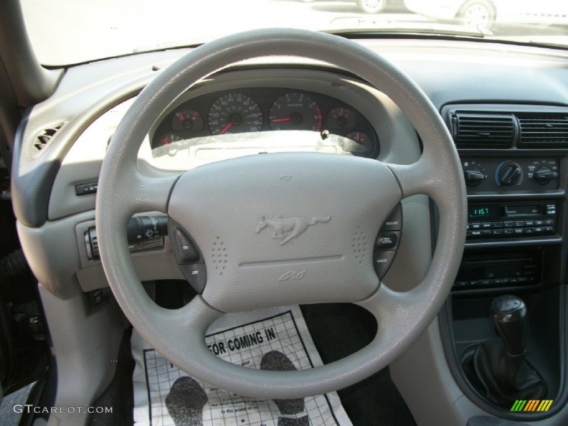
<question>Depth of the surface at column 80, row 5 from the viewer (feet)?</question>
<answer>Maybe 4.6 ft.</answer>
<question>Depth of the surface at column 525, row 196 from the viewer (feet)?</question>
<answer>Maybe 4.3 ft.</answer>
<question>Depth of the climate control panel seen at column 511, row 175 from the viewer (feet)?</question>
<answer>Maybe 4.3 ft.</answer>
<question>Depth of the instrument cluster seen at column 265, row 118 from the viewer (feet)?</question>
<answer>Maybe 4.3 ft.</answer>
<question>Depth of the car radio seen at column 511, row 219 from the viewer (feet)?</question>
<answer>Maybe 4.3 ft.</answer>
